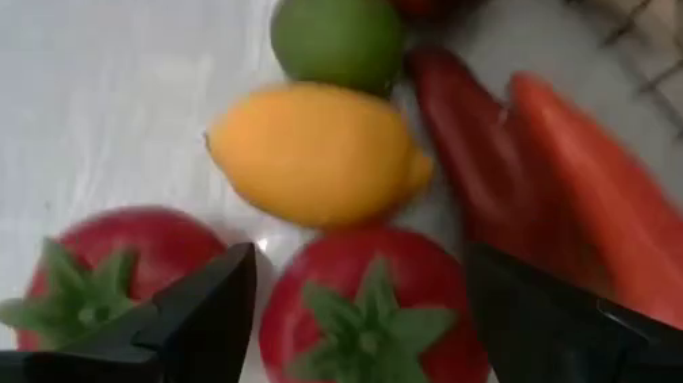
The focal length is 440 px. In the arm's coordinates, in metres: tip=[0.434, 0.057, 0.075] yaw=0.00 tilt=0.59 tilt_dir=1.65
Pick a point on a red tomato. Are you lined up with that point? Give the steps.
Red tomato: pixel (371, 333)
Spot straight below the gripper: (357, 269)
Error right in the image: about 0.004 m
Error up in the image: about -0.017 m
Image right, in the arm's axes = (cos(yaw), sin(yaw)) = (cos(0.00), sin(0.00)) = (1.000, 0.000)
Image up, in the arm's axes = (-sin(yaw), cos(yaw)) = (0.000, 1.000)
Move = error right * image right + error up * image up = 0.004 * (1.000, 0.000) + (-0.017) * (0.000, 1.000) = (0.004, -0.017) m
New position = tip + move = (0.434, 0.057) + (0.004, -0.017) = (0.438, 0.040) m
Length of the move = sqrt(0.004^2 + (-0.017)^2) = 0.017 m
Lined up (within 0.02 m)? 0.017 < 0.02, so yes
